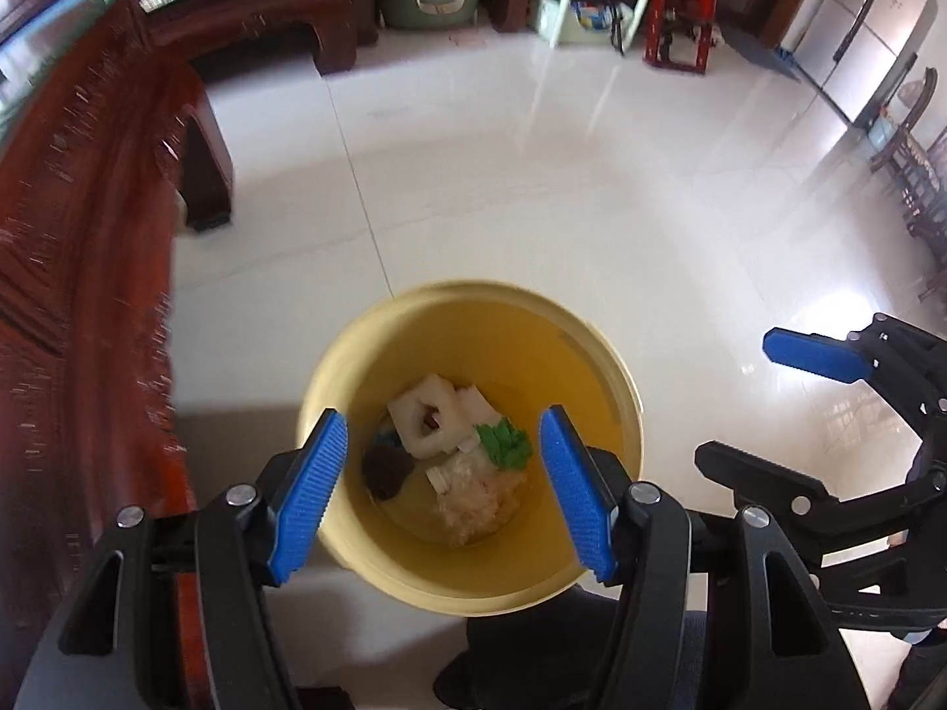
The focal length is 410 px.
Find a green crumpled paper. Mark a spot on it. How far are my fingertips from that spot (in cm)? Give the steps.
Where the fingertips would meet: pixel (443, 419), depth ≈ 13.1 cm
Green crumpled paper: pixel (507, 443), depth ≈ 49.4 cm
Ahead = object depth - fingertip depth = 49.4 - 13.1 = 36.3 cm
Right of the fingertips ≈ 8.0 cm
Down from the fingertips ≈ 12.9 cm
Total distance = √(ahead² + right² + down²) = √(36.3² + 8.0² + 12.9²) = 39.3 cm
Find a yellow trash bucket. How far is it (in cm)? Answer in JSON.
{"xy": [601, 349], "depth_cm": 33.8}
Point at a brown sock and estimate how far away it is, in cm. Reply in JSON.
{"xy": [387, 468], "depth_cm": 49.9}
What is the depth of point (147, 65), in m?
0.338
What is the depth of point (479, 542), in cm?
46.4
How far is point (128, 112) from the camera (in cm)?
29.9
